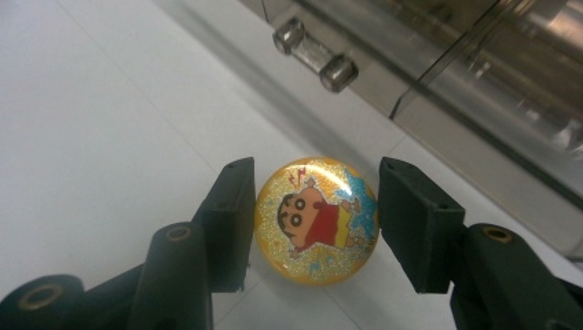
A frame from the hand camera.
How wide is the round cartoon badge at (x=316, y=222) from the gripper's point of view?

3.6 centimetres

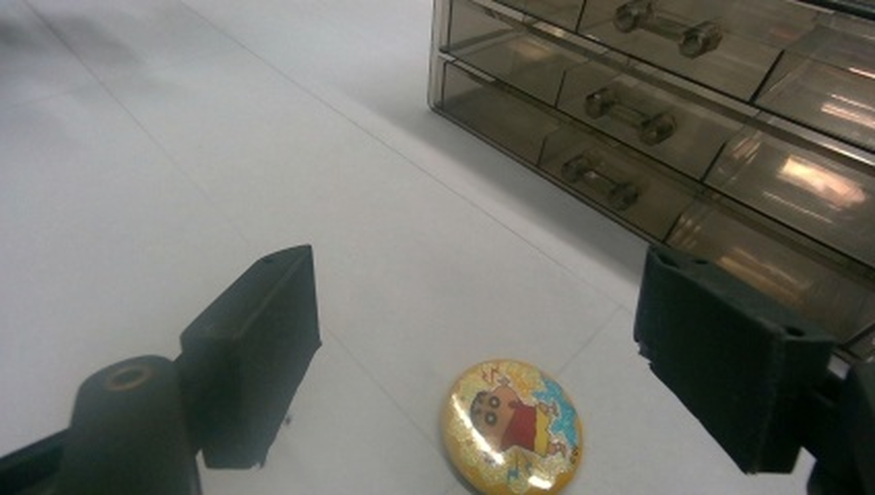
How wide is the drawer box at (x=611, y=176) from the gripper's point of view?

2.8 centimetres

